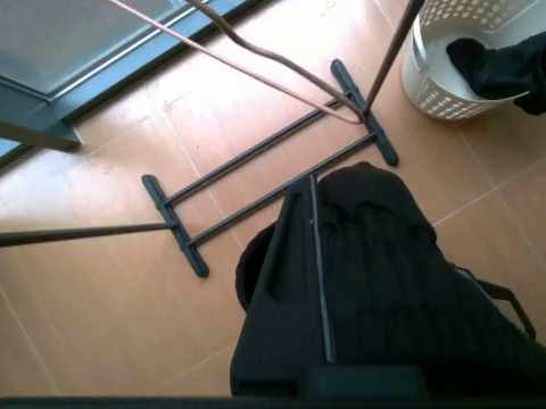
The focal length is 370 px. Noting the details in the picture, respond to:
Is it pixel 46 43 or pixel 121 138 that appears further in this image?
pixel 121 138

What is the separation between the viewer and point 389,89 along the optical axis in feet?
3.96

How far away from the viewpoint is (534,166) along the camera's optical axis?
1.16 meters

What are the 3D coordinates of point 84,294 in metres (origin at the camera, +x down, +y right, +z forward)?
(0.308, -0.640, 1.302)

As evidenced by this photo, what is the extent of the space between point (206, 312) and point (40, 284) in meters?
0.58

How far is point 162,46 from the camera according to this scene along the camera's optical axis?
1.18 meters

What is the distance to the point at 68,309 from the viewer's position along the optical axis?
51.42 inches

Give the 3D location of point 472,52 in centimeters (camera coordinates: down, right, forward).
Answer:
(-48.5, 63.5, 114.1)

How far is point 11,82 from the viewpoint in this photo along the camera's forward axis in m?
1.09

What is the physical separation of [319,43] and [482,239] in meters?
0.83

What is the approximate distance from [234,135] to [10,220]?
2.695 feet

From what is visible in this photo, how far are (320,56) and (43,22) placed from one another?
77.3cm

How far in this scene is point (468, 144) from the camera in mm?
1187

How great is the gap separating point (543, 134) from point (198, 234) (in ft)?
3.91

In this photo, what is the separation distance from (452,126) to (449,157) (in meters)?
0.10

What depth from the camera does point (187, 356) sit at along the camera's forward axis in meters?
1.26

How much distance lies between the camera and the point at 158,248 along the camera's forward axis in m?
1.28

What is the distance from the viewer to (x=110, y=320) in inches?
50.87

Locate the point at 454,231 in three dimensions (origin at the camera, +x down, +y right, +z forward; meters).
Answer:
(0.086, 0.590, 1.177)
